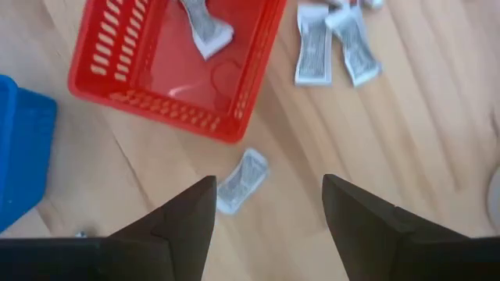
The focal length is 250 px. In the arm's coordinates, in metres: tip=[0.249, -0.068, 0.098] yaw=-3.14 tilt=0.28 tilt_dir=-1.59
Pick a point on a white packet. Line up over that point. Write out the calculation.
White packet: at (245, 179)
Going straight down, the gripper lands at: (260, 153)
Gap right in the image ≈ -0.012 m
Gap up in the image ≈ -0.022 m
Image right, in the arm's axes = (cos(yaw), sin(yaw)) = (cos(-3.14), sin(-3.14)) = (-1.000, -0.002)
Image up, in the arm's axes = (-sin(yaw), cos(yaw)) = (0.002, -1.000)
Move = gap right × image right + gap up × image up = -0.012 × (-1.000, -0.002) + (-0.022) × (0.002, -1.000) = (0.012, 0.022) m
Goal = tip + move = (0.249, -0.068) + (0.012, 0.022) = (0.261, -0.046) m
Distance to move = √(0.012² + 0.022²) = 0.025 m
Lined up already (within 0.02 m)? 0.025 ≥ 0.02, so no
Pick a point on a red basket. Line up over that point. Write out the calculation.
Red basket: at (141, 71)
Going straight down, the gripper lands at: (260, 153)
Gap right in the image ≈ -0.098 m
Gap up in the image ≈ 0.068 m
Image right, in the arm's axes = (cos(yaw), sin(yaw)) = (cos(-3.14), sin(-3.14)) = (-1.000, -0.002)
Image up, in the arm's axes = (-sin(yaw), cos(yaw)) = (0.002, -1.000)
Move = gap right × image right + gap up × image up = -0.098 × (-1.000, -0.002) + 0.068 × (0.002, -1.000) = (0.098, -0.068) m
Goal = tip + move = (0.249, -0.068) + (0.098, -0.068) = (0.347, -0.136) m
Distance to move = √(0.098² + (-0.068)²) = 0.119 m
Lined up already (within 0.02 m)? 0.119 ≥ 0.02, so no
